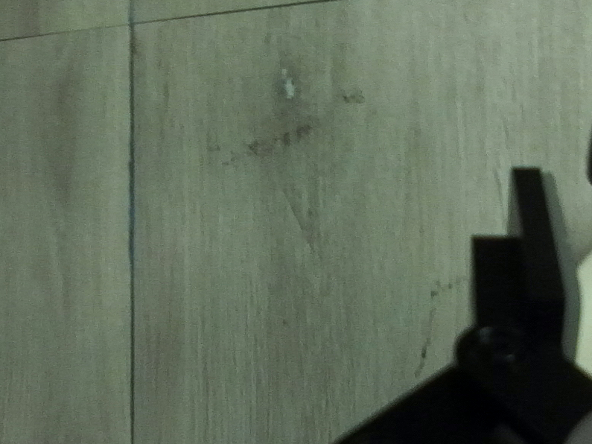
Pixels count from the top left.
The distance between the lens and the spot at (498, 261) is 5 inches.
In this image, the depth of the spot at (73, 328) is roughly 19 inches.
The depth of the spot at (80, 68) is 19 inches.
